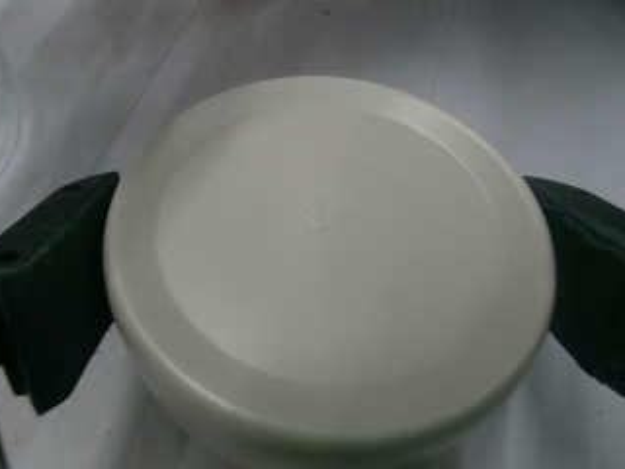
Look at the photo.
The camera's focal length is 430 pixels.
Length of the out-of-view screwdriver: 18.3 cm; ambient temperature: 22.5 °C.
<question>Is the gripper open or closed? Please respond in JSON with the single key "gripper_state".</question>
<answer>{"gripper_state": "open"}</answer>
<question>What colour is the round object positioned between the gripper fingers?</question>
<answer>Cream or off-white</answer>
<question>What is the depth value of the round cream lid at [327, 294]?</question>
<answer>Approximately 7.1 centimeters.</answer>
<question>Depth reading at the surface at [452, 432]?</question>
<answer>Approximately 6.1 centimeters.</answer>
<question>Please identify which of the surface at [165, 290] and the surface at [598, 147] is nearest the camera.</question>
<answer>The surface at [165, 290].</answer>
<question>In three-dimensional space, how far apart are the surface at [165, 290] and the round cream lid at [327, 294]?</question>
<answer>Approximately 2.7 centimeters.</answer>
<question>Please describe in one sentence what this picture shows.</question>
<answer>A round, pale object with a smooth, flat face and a small square mark near its centre is seen from above between two dark gripper fingers, over a light surface.</answer>
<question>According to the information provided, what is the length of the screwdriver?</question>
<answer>The screwdriver is 18.3 cm long.</answer>
